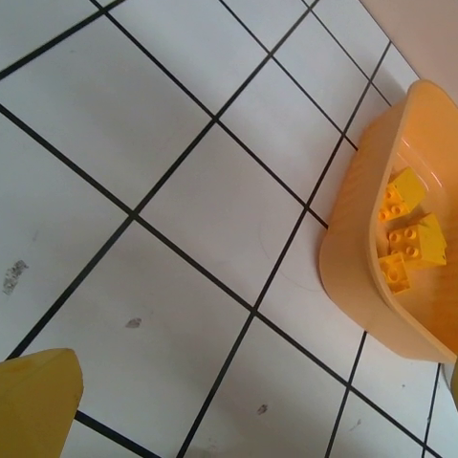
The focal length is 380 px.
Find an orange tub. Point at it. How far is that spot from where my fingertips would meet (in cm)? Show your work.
Where the fingertips would meet: pixel (266, 368), depth: about 9.4 cm
Orange tub: pixel (450, 310), depth: about 34.2 cm
Forward = object depth - fingertip depth = 34.2 - 9.4 = 24.8 cm
Right of the fingertips: about 17.1 cm
Down from the fingertips: about 3.8 cm
Total distance = sqrt(forward^2 + right^2 + down^2) = sqrt(24.8^2 + 17.1^2 + 3.8^2) = 30.4 cm
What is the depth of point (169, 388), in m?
0.209
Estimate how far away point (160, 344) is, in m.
0.212
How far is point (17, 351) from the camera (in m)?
0.175
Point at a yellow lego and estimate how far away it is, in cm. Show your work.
Pixel: (391, 264)
Edges: (389, 255), (401, 292)
Apparent size = sqrt((401 - 389)^2 + (292 - 255)^2) = 39 px
Physical size: about 3.2 cm
Depth = focal length * physical size / apparent size = 380 * 3.2 / 39 = 31.2 cm
